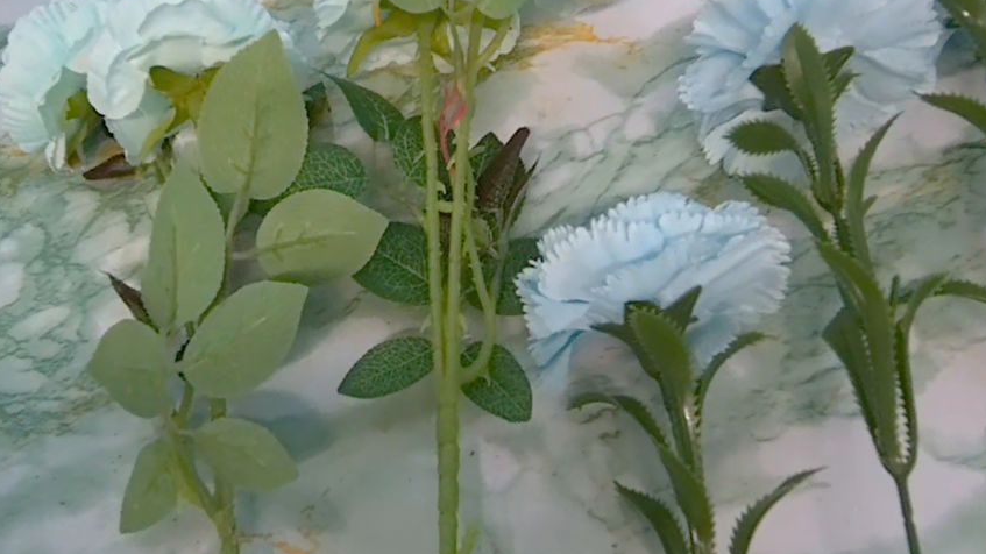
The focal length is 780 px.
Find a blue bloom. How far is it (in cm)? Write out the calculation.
Pixel: (668, 244)
Endpoints: (520, 291), (786, 265)
Apparent span = sqrt((786 - 520)**2 + (291 - 265)**2) = 267 px
True span ~ 6.9 cm
Distance = focal length * true span / apparent span = 780 * 6.9 / 267 = 20.2 cm
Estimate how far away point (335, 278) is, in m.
0.26
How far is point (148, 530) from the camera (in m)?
0.25
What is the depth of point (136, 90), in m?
0.28
